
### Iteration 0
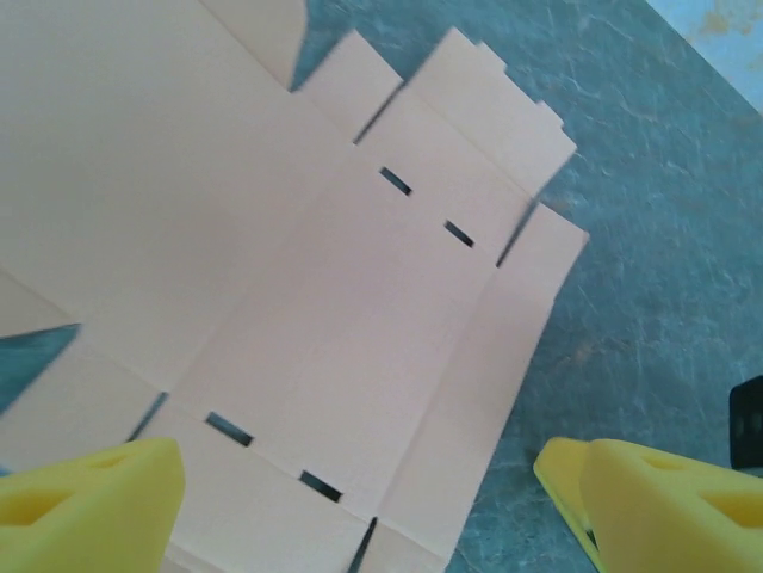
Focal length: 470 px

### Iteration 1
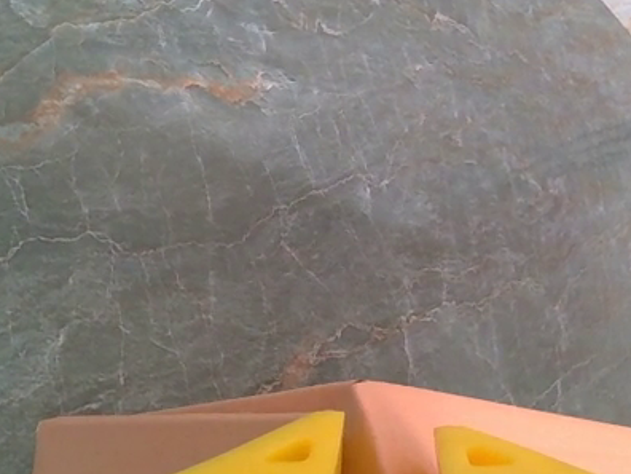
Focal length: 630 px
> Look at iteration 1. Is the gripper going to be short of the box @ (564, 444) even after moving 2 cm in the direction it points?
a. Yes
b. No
a
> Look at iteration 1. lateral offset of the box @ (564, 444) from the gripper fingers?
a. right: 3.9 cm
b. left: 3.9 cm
a
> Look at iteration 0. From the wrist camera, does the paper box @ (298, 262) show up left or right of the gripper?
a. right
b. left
b
